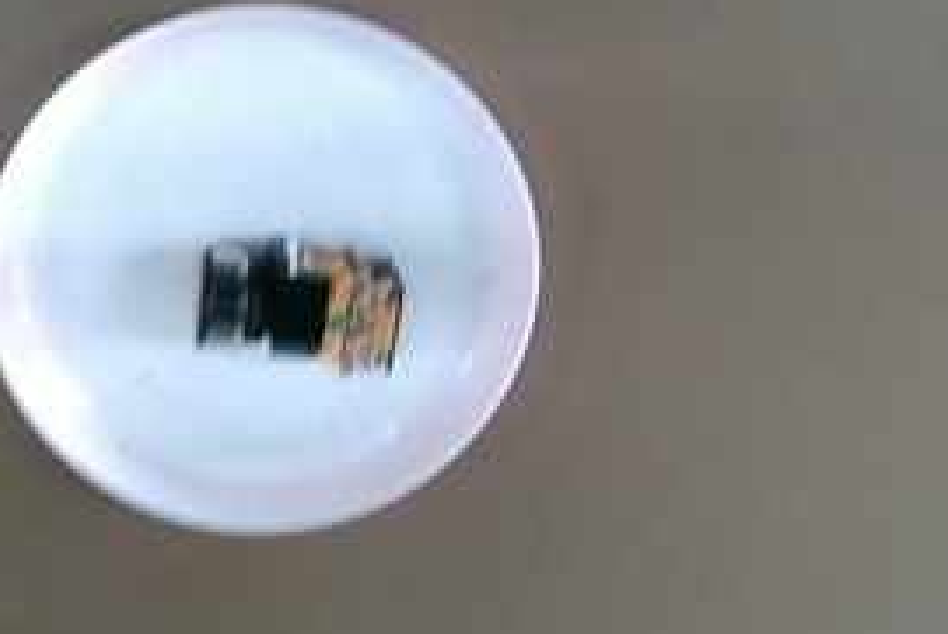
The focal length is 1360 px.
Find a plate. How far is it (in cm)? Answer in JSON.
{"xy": [232, 124], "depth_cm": 45.2}
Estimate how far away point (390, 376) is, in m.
0.479
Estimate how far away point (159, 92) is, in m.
0.447
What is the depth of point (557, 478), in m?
0.494
